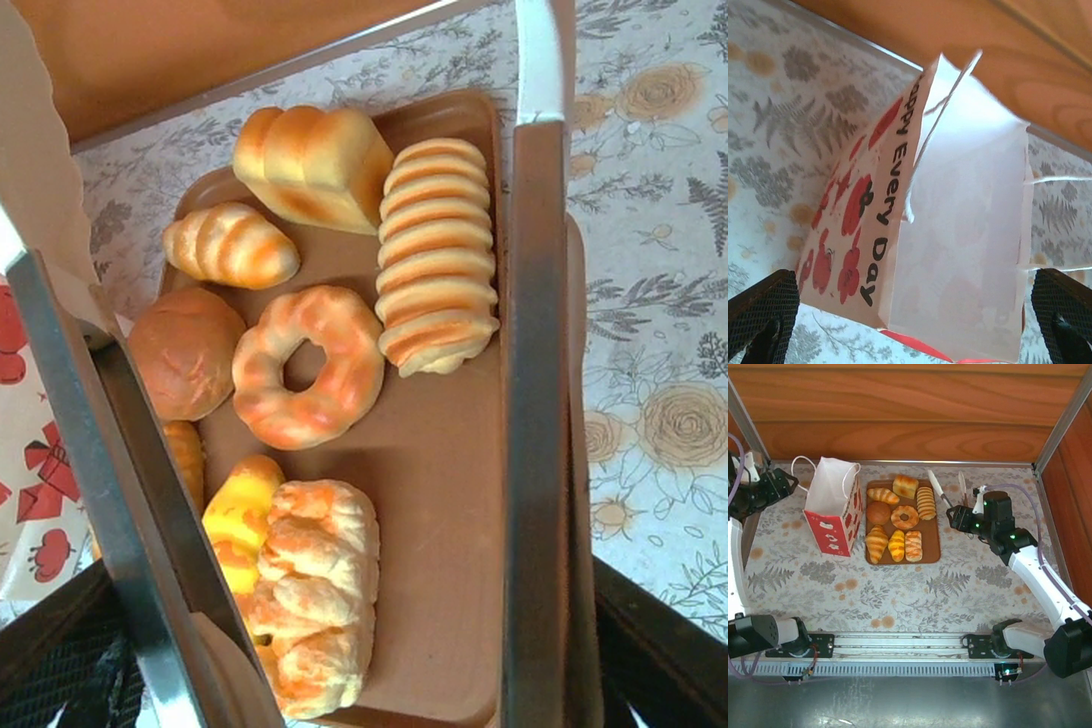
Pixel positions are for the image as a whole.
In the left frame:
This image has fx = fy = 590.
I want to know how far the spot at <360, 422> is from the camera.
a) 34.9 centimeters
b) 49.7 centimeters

a

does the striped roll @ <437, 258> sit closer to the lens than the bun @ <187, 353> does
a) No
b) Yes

b

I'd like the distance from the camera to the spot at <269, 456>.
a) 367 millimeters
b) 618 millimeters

a

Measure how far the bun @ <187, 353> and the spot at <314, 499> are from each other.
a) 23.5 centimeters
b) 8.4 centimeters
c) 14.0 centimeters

c

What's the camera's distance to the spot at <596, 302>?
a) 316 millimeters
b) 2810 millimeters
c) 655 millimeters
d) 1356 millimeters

a

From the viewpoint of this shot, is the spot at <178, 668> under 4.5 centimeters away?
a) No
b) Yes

a

